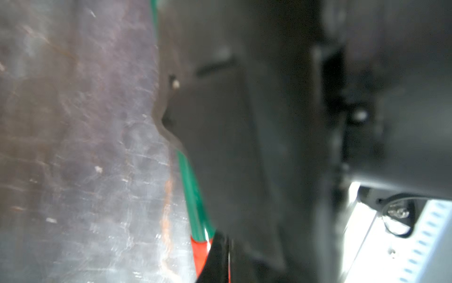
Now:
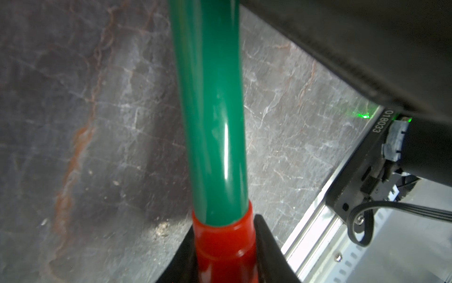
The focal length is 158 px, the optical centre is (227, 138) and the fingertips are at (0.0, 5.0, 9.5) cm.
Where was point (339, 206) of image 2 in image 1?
[372, 201]
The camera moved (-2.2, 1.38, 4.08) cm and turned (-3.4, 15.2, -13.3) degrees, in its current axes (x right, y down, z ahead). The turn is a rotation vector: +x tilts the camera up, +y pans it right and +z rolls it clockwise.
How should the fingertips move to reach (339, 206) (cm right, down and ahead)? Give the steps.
In image 1: (372, 201)
Lens distortion: small
With the camera's turn undone = (372, 201) rotated by (3.4, -15.2, 13.3) degrees = (294, 203)
Disparity in x = 294 − 339 = -45 px
Pixels from centre = 294 − 227 = 67 px
Depth = (focal length × move right − pixels from centre × move ahead) ÷ disparity = (158 × (-2.2) − 67 × 4.08) ÷ (-45) = (-347.6 − 273.36) ÷ (-45) = -620.96 ÷ (-45) = 13.8 cm
Right of the camera ≈ 9.8 cm
Down from the camera ≈ 5.6 cm
From the fingertips = (right, down, depth) − fingertips = (9.8, 5.6, 13.8) − (0.0, 5.0, 9.5) = (9.8, 0.6, 4.3) cm
Between the fingers? no
